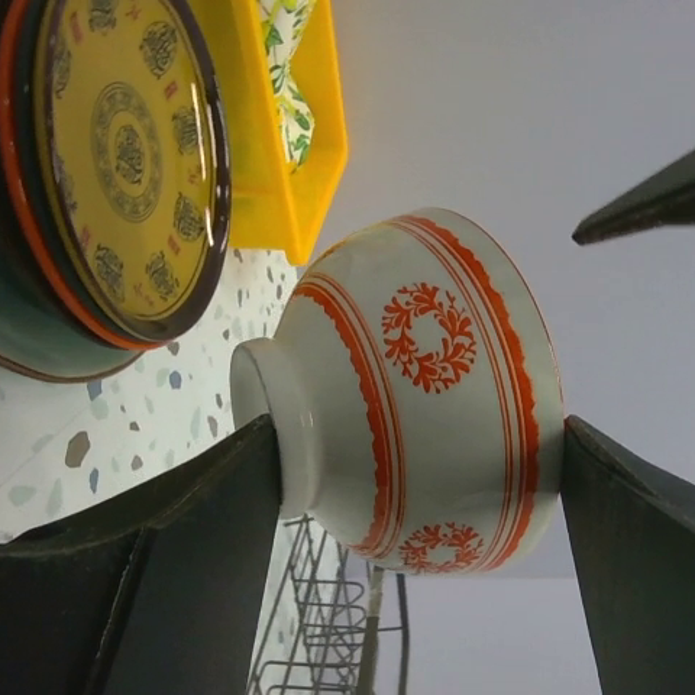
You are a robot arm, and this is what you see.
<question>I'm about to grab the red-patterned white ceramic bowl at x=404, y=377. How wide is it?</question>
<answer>The breadth of the red-patterned white ceramic bowl at x=404, y=377 is about 7.0 cm.</answer>
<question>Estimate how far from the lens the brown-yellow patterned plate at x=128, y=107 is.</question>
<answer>The camera is separated from the brown-yellow patterned plate at x=128, y=107 by 23.1 cm.</answer>
